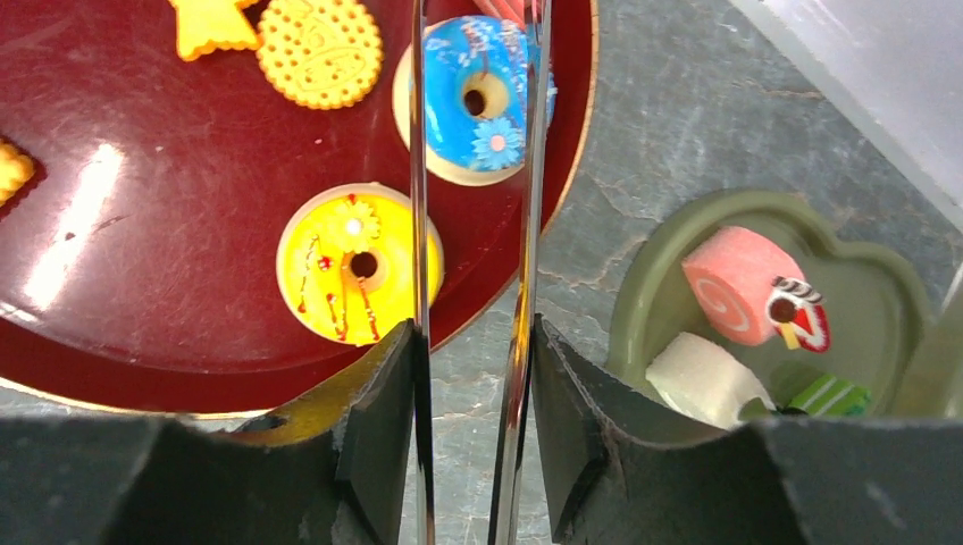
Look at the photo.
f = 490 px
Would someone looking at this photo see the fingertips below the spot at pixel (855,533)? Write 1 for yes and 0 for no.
0
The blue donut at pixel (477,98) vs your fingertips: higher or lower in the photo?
higher
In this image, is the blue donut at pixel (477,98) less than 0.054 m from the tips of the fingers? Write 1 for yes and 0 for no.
0
